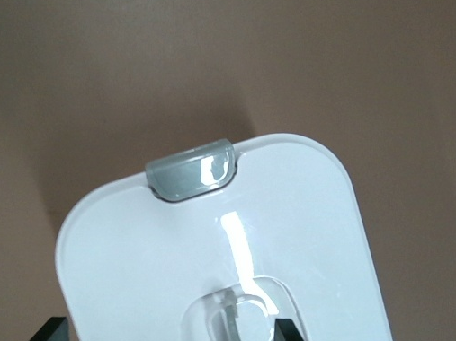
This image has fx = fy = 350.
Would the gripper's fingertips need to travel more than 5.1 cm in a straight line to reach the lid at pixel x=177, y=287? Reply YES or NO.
YES

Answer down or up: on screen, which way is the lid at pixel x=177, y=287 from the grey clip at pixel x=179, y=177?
down

